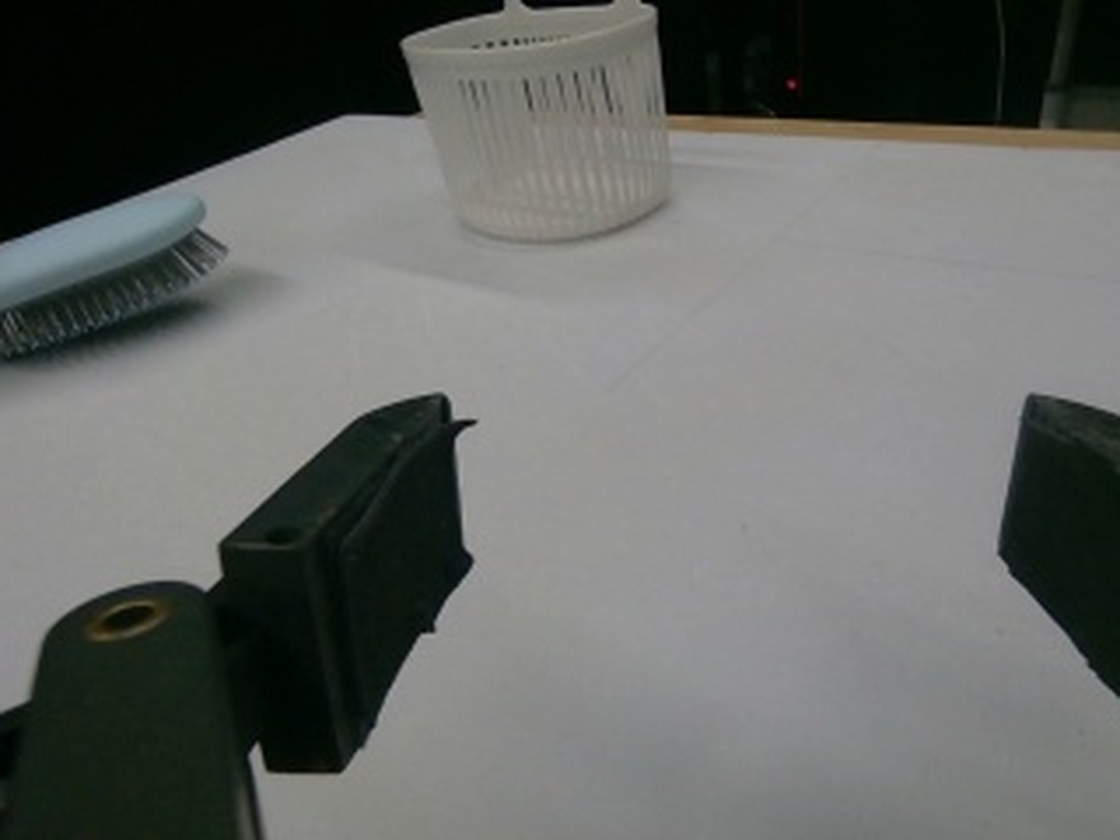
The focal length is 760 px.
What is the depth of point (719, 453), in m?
0.235
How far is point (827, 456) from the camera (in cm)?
22.7
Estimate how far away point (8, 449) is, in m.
0.291
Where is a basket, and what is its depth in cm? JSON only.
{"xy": [533, 78], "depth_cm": 33.3}
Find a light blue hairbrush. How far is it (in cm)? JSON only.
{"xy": [103, 267], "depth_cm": 33.6}
